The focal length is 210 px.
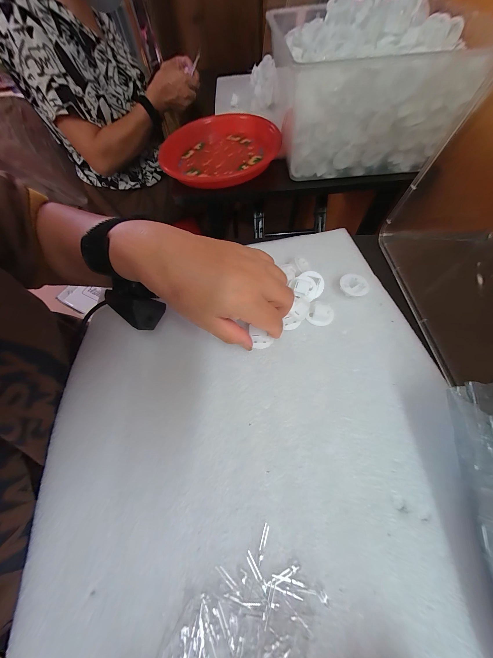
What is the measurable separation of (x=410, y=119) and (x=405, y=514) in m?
0.49

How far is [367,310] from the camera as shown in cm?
24.9

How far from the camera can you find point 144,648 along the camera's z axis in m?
0.14

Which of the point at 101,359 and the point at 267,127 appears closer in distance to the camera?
the point at 101,359

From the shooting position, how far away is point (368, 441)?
0.19 meters

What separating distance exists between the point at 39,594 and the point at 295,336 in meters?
0.28

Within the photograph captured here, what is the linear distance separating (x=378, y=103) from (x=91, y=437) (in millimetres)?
529

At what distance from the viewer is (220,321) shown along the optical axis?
0.598 feet

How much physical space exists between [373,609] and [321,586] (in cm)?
3.5

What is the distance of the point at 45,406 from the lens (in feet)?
0.62

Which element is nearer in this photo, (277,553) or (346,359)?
(277,553)

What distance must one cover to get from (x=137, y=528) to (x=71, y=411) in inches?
4.82

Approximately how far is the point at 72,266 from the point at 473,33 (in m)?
0.66

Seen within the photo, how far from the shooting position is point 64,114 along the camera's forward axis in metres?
0.45

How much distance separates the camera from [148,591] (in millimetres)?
149

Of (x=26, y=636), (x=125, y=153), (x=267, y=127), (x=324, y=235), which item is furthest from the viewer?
(x=125, y=153)

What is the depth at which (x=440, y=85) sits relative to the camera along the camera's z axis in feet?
0.92

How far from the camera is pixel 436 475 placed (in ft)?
0.56

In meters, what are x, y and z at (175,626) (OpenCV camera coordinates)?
(-0.047, 0.196, 0.140)

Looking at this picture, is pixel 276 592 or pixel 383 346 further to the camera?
pixel 383 346

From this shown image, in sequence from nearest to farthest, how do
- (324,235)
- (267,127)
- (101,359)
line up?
(101,359), (324,235), (267,127)

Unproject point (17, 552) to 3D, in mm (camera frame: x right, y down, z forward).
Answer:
(-161, 157, 149)

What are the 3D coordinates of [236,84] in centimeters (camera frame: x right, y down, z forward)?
(-3.0, -73.8, 64.1)
